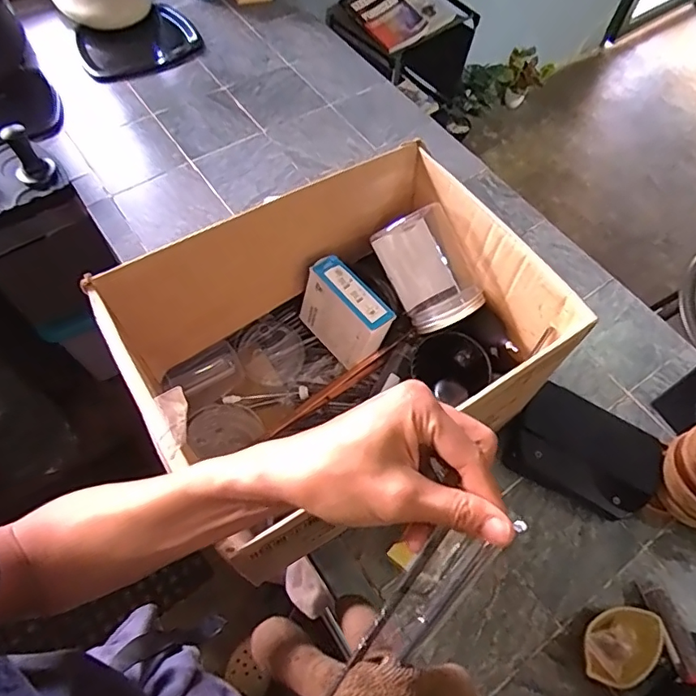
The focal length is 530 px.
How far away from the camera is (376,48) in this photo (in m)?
1.706

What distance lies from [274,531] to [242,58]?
1140 mm

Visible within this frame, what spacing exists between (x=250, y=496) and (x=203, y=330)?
13.75 inches

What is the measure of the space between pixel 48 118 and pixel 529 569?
1099 millimetres

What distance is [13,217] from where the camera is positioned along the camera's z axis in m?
0.895

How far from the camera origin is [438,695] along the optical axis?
0.307 metres

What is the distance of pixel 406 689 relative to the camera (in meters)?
0.287

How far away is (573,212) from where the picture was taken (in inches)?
95.67

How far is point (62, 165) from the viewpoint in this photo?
3.106ft

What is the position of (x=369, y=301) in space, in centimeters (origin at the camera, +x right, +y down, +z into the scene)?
(2.5, -5.5, 62.0)

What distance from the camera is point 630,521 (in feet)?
2.193

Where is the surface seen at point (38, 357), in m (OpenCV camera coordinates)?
(-0.920, 0.028, 1.571)

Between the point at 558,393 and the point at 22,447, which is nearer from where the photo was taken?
the point at 558,393

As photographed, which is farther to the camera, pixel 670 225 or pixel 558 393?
pixel 670 225

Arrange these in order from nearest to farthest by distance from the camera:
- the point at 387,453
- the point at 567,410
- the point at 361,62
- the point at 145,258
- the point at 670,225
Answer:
the point at 387,453
the point at 145,258
the point at 567,410
the point at 361,62
the point at 670,225

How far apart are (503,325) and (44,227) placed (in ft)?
2.737

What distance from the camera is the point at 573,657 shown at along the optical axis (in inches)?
23.20

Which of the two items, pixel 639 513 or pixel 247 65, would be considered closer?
pixel 639 513

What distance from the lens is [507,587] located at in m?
0.622

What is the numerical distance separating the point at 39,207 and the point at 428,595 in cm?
91.5

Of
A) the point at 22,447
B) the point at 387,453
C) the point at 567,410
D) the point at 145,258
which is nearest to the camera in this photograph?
the point at 387,453

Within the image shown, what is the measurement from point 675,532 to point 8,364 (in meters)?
1.703

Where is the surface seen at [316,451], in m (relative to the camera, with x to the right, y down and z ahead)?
(-0.017, 0.057, 0.291)
